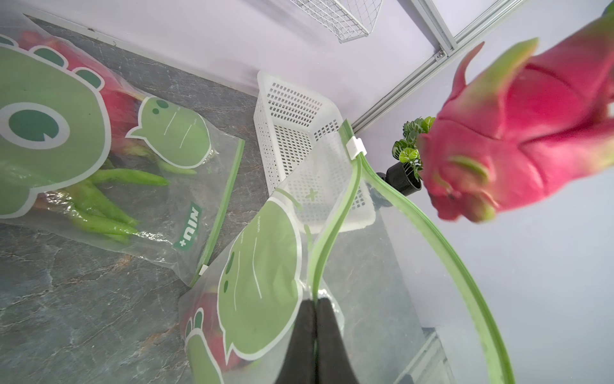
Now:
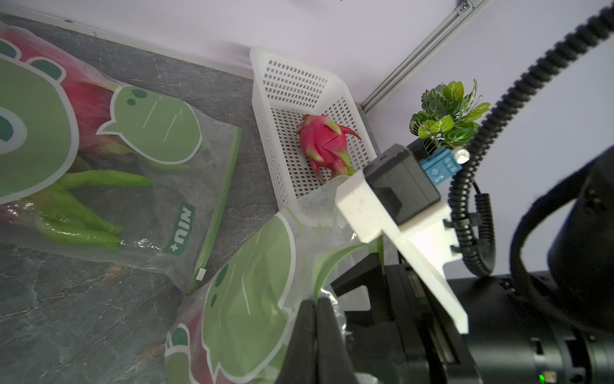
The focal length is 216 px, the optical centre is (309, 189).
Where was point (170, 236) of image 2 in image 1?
[180, 232]
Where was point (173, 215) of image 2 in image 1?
[183, 214]
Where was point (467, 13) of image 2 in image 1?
[442, 60]
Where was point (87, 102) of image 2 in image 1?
[120, 108]
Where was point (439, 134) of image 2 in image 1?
[417, 160]
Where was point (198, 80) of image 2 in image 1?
[206, 93]
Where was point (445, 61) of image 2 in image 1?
[424, 98]
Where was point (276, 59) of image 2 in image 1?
[279, 82]
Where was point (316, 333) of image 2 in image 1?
on the gripper
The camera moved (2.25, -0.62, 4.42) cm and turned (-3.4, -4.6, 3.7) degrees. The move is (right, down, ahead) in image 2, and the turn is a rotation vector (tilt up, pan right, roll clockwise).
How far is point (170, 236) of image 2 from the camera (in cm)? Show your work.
Match in image 1: (180, 232)
Lens distortion: small
Without the rotation = (180, 232) rotated by (3.4, 4.6, -3.7) degrees = (206, 225)
Shift in x = 206 - 170 = 36 px
Pixels from centre = 206 - 309 = -103 px
Depth = (focal length * move right - pixels from centre * move ahead) / shift = (216 * 2.25 - (-103) * 4.42) / 36 = (486 - (-455.26)) / 36 = 941.26 / 36 = 26.1 cm
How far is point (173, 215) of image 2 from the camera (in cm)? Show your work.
Match in image 1: (183, 214)
Lens distortion: small
Without the rotation = (183, 214) rotated by (3.4, 4.6, -3.7) degrees = (207, 207)
Shift in x = 207 - 173 = 34 px
Pixels from centre = 207 - 309 = -102 px
Depth = (focal length * move right - pixels from centre * move ahead) / shift = (216 * 2.25 - (-102) * 4.42) / 34 = (486 - (-450.84)) / 34 = 936.84 / 34 = 27.6 cm
